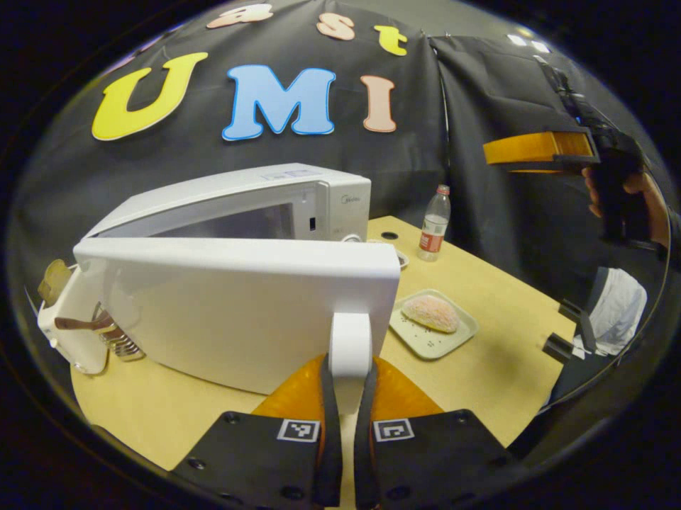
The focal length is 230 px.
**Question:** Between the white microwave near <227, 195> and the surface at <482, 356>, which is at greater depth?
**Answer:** surface at <482, 356>

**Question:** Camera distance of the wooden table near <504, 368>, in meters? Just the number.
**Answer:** 0.270

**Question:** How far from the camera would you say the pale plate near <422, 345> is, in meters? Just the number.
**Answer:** 0.336

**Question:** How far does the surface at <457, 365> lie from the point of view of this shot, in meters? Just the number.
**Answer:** 0.295

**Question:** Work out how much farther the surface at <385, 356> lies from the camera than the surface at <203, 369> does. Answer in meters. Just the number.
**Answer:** 0.119

